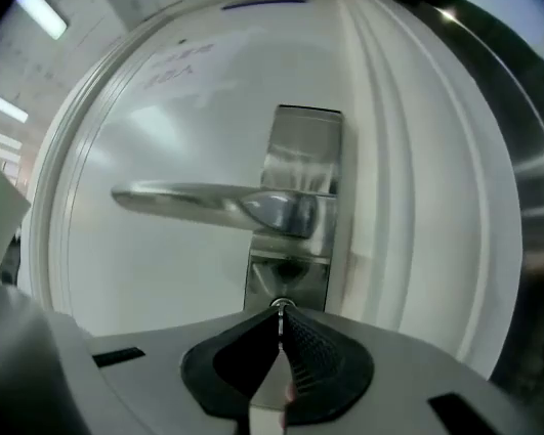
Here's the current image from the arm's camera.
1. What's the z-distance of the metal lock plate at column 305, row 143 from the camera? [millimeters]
approx. 136 mm
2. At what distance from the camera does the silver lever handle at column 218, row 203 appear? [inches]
approx. 2.8 in
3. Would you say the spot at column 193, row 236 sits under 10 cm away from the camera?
no
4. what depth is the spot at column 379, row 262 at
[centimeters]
approx. 8.8 cm
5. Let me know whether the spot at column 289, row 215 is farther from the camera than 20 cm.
no
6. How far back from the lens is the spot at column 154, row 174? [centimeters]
approx. 16.4 cm
